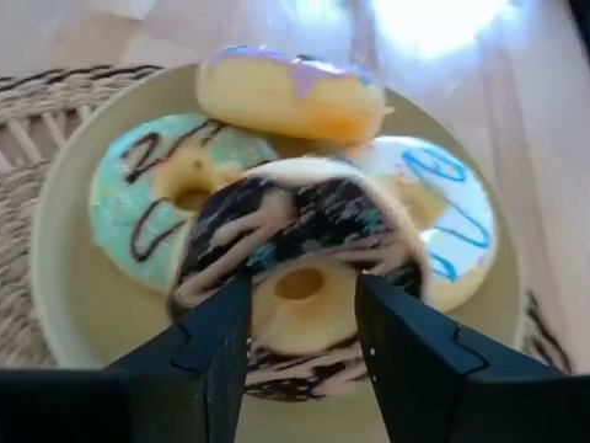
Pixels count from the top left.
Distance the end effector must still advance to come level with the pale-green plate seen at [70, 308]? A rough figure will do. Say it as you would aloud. Three centimetres
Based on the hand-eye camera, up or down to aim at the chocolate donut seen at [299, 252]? Up
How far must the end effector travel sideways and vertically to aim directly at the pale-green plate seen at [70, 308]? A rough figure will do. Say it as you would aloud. Left: eight centimetres, down: two centimetres
